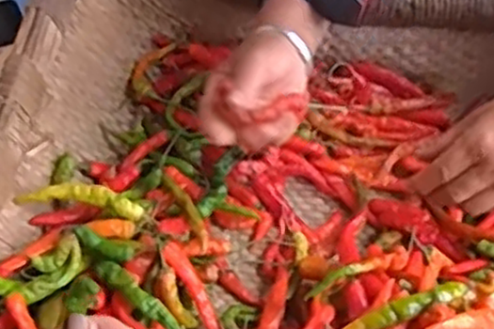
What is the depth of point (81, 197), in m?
0.57
